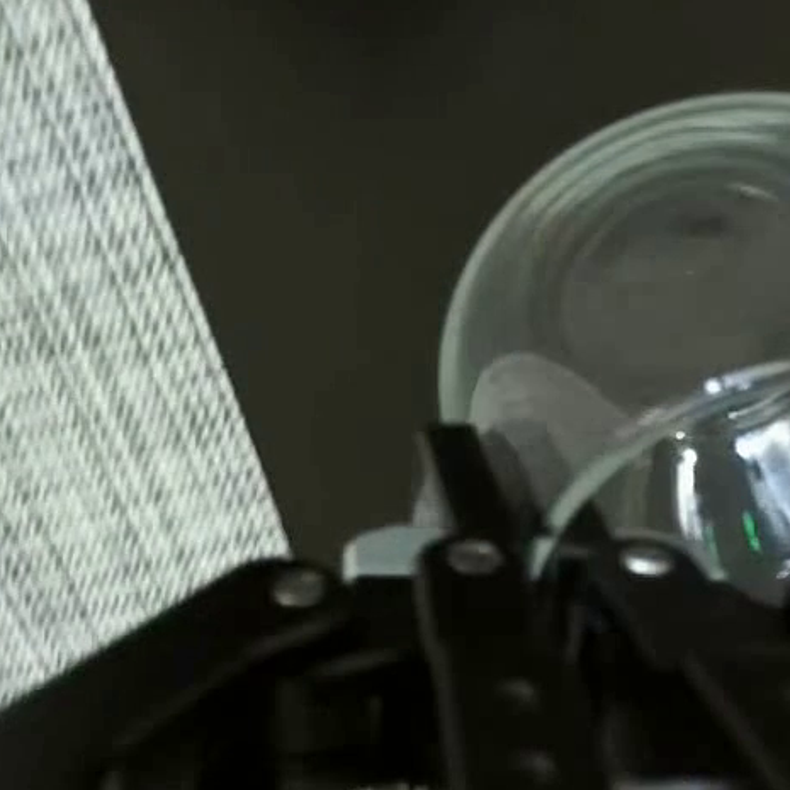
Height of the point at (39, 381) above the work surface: 0.000m
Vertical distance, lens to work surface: 0.244m
